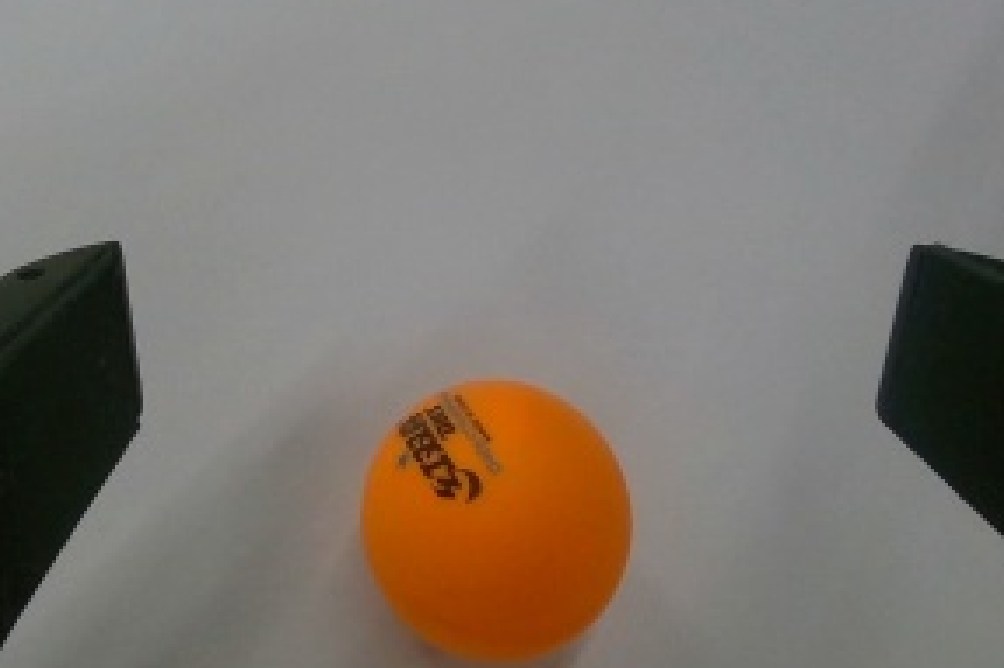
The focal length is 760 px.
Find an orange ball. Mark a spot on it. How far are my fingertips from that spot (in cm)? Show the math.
Where the fingertips would meet: pixel (494, 272), depth ~ 11.2 cm
Orange ball: pixel (495, 519), depth ~ 9.8 cm
Forward = object depth - fingertip depth = 9.8 - 11.2 = -1.4 cm
Right of the fingertips ~ -0.1 cm
Down from the fingertips ~ 3.1 cm
Total distance = sqrt(forward**2 + right**2 + down**2) = sqrt((-1.4)**2 + (-0.1)**2 + 3.1**2) = 3.4 cm
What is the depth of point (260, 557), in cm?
12.7
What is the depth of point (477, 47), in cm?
19.9
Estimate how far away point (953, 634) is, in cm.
13.6
